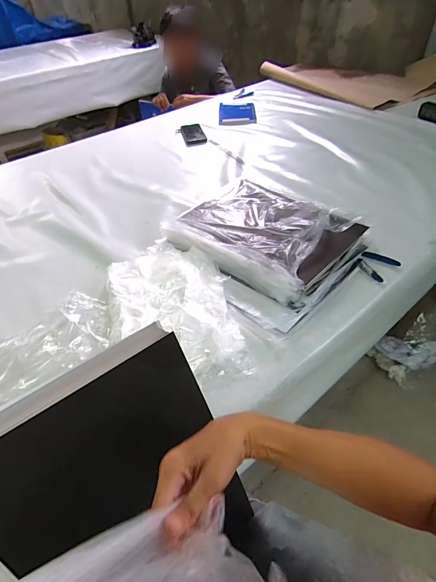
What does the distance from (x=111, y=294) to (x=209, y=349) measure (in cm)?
24.3

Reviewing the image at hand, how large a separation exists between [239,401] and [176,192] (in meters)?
0.701

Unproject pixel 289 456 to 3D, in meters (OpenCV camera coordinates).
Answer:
(0.072, 0.168, 0.337)

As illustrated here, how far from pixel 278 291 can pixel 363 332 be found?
0.661ft

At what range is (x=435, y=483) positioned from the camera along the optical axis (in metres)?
0.323

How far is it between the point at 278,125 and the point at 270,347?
1.100 m

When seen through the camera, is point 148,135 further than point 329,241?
Yes

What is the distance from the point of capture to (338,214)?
755 millimetres

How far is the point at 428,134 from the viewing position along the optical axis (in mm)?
1188

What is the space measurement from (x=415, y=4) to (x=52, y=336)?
2108 millimetres

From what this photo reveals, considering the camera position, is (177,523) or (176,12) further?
(176,12)

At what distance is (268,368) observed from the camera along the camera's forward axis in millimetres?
557

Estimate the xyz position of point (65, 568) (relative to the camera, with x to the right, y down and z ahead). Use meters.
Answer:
(-0.090, 0.164, 0.196)

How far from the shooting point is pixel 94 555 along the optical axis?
208 millimetres

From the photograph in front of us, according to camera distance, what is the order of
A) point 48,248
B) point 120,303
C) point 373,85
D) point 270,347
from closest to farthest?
point 270,347, point 120,303, point 48,248, point 373,85

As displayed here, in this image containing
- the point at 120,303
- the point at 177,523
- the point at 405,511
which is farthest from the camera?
the point at 120,303

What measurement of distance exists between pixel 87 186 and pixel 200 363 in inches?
32.49

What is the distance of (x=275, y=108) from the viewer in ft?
4.853

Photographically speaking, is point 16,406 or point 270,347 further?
point 270,347

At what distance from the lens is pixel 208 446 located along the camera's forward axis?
0.298 m

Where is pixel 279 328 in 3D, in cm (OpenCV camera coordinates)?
(11.3, 6.8, 60.5)

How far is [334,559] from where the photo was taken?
29.8 centimetres

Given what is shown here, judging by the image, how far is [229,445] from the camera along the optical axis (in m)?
0.302
